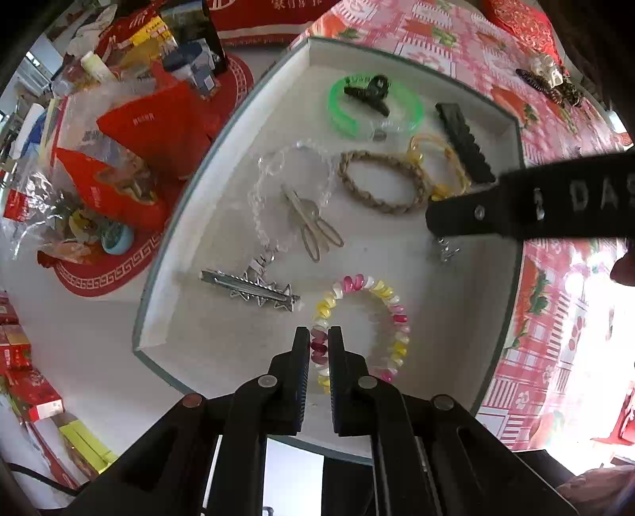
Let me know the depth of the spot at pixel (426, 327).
14 centimetres
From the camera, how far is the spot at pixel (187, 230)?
14 centimetres
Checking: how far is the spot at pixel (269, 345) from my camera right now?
14 centimetres
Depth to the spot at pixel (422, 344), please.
14 centimetres
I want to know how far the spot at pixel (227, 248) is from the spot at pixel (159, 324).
7 centimetres
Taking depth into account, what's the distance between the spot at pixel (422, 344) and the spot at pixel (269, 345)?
10 centimetres
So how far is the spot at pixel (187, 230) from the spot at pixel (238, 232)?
3 centimetres
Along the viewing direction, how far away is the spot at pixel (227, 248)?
15 centimetres
